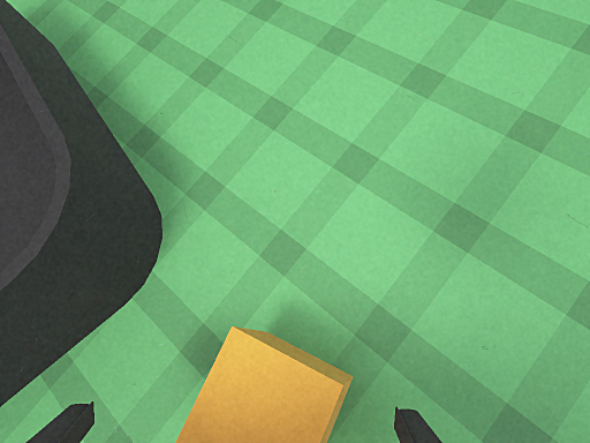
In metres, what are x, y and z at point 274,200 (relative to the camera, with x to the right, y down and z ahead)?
(-0.010, -0.011, 0.177)

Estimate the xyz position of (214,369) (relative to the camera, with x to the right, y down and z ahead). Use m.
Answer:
(-0.026, 0.048, 0.116)

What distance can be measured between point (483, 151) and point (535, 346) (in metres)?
0.083

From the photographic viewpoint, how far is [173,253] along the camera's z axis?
18.0 cm

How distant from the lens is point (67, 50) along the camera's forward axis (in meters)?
0.254

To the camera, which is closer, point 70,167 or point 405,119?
point 70,167

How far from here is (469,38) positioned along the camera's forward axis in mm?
183

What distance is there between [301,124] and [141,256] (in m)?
0.104

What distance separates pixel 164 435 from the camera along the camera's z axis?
0.497ft

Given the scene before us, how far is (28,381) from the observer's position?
0.172m

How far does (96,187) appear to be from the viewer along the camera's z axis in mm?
144

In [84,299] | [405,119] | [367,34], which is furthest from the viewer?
[367,34]

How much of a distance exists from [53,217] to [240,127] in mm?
103

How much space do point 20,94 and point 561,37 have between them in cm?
32.4

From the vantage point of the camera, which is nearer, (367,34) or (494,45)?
(494,45)

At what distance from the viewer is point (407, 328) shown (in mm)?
144

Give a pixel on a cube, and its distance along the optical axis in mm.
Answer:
(265, 393), 110 mm

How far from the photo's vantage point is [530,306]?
13.7 cm
